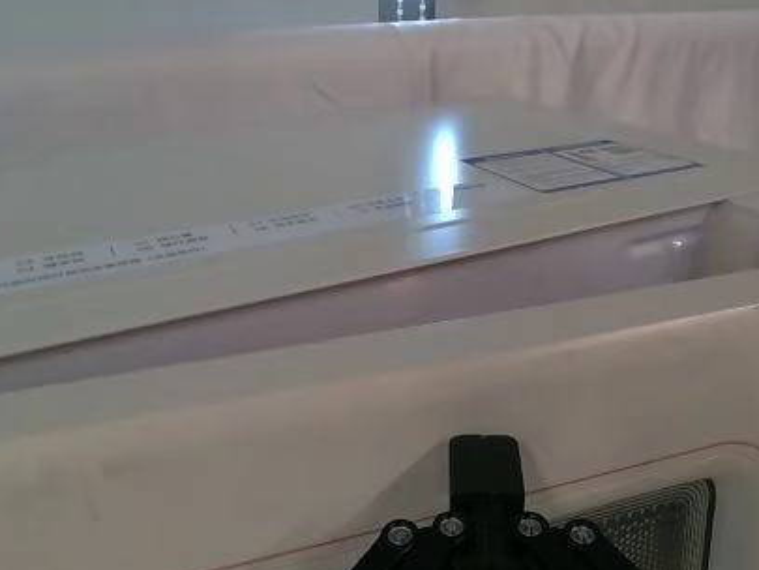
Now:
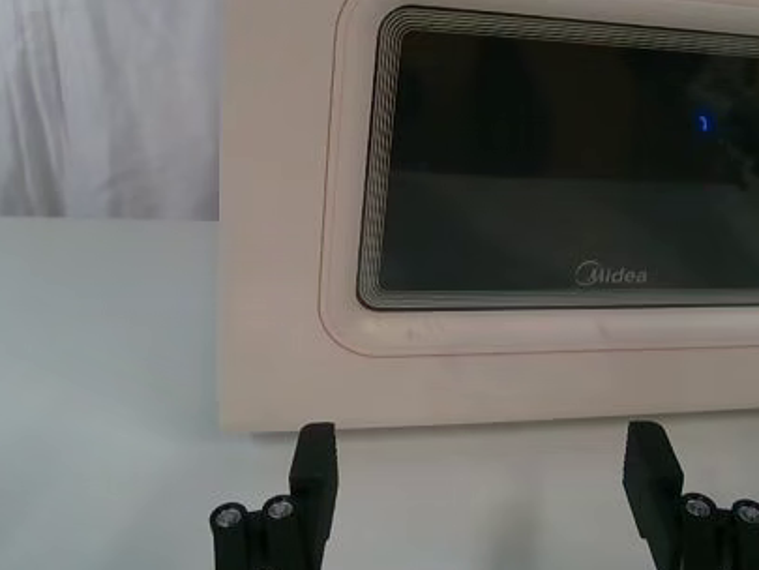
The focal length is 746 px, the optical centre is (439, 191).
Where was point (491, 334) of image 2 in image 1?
out of view
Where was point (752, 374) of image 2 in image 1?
out of view
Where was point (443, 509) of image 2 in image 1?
out of view
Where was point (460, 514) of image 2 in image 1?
out of view
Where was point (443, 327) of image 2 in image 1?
out of view
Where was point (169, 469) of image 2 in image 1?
out of view
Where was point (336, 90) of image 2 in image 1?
out of view
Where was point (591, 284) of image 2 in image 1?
out of view
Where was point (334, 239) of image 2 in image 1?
out of view
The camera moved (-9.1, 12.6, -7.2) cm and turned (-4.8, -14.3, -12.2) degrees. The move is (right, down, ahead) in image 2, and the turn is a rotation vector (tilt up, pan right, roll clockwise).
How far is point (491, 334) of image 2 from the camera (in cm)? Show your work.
In image 1: out of view, so can't triangulate
Depth by eye ≈ 32.1 cm
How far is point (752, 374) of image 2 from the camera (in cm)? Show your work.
In image 1: out of view, so can't triangulate
Depth by eye ≈ 36.3 cm
